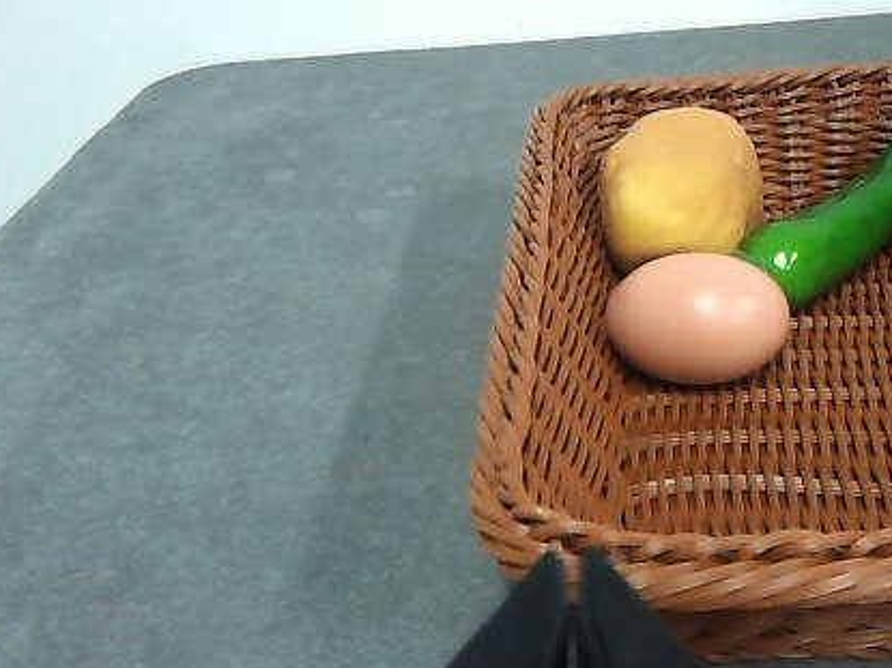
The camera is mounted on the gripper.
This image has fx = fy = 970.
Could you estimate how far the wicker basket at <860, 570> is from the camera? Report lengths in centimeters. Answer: Depth: 19.3 centimeters.
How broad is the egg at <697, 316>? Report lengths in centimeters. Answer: Probably around 4.2 centimeters.
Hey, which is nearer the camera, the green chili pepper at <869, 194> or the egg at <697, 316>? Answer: The egg is nearer the lens.
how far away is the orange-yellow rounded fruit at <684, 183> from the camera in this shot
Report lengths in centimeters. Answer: About 34.5 centimeters from the camera.
